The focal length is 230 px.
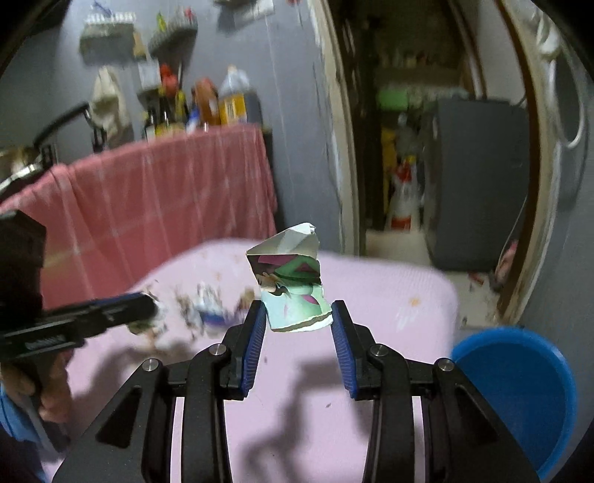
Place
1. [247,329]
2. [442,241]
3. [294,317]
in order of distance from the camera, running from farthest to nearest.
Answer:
1. [442,241]
2. [294,317]
3. [247,329]

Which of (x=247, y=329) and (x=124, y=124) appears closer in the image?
(x=247, y=329)

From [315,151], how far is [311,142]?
0.03 metres

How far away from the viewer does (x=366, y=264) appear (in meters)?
0.31

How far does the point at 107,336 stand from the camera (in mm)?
213

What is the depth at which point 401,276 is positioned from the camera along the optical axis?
268mm

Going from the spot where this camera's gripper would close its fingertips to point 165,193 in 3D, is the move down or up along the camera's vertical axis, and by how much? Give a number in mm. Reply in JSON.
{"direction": "up", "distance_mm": 146}

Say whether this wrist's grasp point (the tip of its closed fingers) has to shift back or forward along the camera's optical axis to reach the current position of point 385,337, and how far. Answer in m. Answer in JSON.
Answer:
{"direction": "forward", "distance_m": 0.055}

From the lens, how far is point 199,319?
0.22m

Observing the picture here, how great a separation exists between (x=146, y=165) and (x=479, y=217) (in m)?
1.21

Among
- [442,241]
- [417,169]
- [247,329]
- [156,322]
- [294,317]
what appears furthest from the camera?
[417,169]

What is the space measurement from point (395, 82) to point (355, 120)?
1.24 m

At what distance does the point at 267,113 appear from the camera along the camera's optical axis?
66.5cm

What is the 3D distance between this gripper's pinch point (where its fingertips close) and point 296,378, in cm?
7.7

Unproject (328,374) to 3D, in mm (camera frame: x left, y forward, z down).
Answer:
(-27, 161, 101)

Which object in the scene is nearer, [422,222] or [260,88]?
[260,88]

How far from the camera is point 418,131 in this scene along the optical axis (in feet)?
4.00

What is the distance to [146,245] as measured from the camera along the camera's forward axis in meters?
0.38

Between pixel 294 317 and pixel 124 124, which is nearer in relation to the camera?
pixel 294 317

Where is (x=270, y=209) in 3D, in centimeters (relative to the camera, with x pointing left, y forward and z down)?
(7.5, 70.6, -11.8)

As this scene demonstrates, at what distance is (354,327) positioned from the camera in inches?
3.62

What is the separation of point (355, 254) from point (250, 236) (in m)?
0.38

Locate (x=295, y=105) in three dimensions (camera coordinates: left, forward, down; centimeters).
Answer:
(-0.2, 61.7, -44.6)

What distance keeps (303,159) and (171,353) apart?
25.92 inches

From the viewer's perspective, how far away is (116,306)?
0.12 m

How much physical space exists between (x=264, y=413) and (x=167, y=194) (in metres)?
0.42

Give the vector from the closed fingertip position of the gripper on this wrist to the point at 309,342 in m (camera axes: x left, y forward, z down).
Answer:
(-0.013, 0.069, 0.051)
